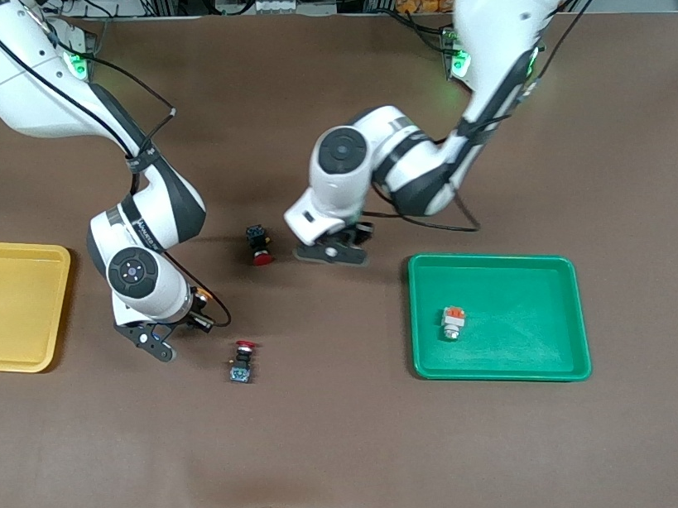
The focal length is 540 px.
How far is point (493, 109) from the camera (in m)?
0.686
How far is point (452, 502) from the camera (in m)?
0.965
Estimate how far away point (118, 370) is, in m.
1.063
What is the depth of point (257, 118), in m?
1.242
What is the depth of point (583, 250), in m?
1.133
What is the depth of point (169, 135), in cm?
124.5
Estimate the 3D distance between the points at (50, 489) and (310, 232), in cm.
66.7
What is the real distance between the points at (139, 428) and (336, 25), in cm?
104.2
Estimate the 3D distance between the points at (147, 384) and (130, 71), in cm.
75.2
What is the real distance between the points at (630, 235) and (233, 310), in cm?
85.4
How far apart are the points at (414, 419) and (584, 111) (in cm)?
82.5
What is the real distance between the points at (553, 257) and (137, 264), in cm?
85.4
